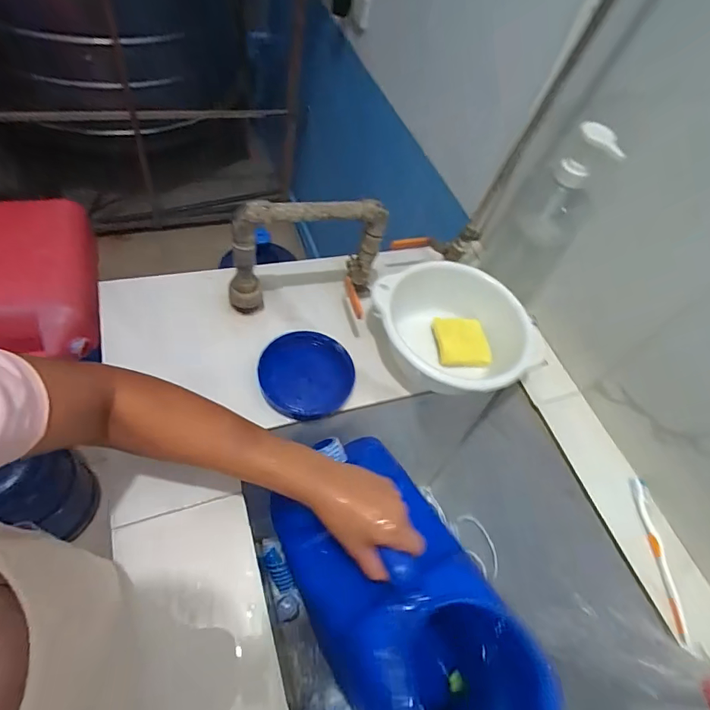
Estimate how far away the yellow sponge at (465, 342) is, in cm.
62.6
